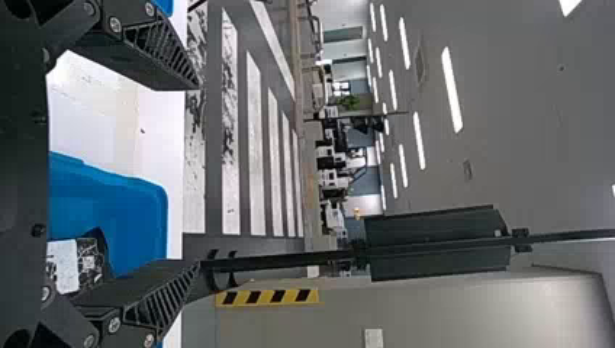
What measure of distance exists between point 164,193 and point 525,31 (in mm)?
3313

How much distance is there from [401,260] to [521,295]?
3.673 feet

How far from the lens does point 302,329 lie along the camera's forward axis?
2.266m

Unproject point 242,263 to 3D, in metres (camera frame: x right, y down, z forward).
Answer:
(-0.373, 0.487, 1.689)

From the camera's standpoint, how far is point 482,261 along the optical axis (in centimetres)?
161.9

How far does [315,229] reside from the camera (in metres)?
7.321

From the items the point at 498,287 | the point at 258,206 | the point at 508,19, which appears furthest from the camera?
the point at 258,206

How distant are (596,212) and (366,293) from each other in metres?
1.636

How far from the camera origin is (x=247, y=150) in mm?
3501

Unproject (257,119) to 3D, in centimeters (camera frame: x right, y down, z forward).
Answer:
(-69.6, -67.2, 399.4)

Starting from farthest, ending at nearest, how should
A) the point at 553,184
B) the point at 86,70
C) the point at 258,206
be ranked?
the point at 258,206 > the point at 553,184 > the point at 86,70

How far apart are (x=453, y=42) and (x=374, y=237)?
3914 mm

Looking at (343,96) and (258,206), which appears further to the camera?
(343,96)

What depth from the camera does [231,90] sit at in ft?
10.439

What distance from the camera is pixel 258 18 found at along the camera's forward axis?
4601 millimetres

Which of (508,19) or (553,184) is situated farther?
(508,19)

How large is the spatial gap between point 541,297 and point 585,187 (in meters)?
0.822

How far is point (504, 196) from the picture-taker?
333.5 cm

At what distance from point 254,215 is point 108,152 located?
314.6cm

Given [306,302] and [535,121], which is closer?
[306,302]

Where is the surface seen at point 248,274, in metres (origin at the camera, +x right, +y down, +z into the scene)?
(-0.653, 1.051, 3.228)

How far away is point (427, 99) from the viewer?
6.067 meters

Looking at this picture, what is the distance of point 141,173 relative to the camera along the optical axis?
0.556 metres
